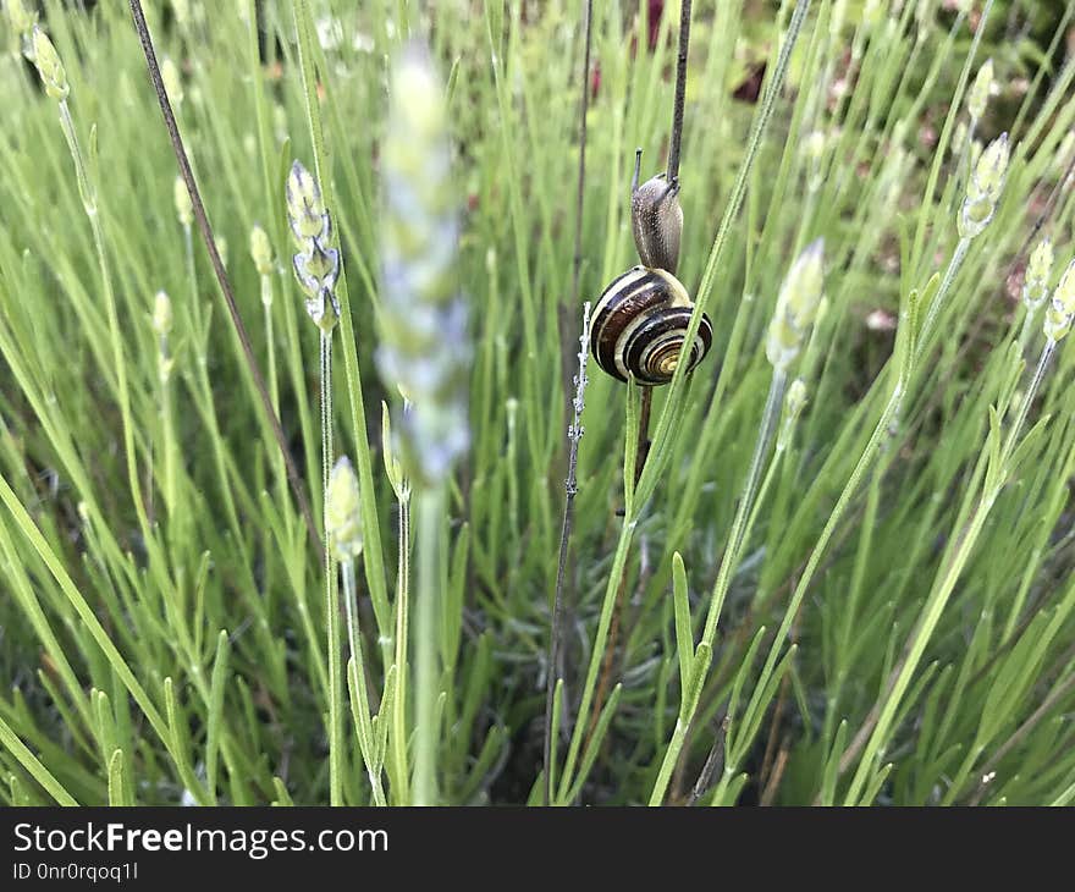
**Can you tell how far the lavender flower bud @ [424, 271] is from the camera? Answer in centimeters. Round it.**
11 centimetres

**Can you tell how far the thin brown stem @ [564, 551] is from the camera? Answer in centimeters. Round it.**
22 centimetres

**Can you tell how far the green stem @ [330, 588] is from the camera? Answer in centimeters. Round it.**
19 centimetres

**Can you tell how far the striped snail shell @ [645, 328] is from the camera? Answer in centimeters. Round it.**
20 centimetres

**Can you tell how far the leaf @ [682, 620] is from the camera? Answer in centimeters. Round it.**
20 centimetres

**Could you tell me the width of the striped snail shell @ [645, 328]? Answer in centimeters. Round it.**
2 centimetres

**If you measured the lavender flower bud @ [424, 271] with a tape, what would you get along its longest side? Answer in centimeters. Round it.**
4 centimetres

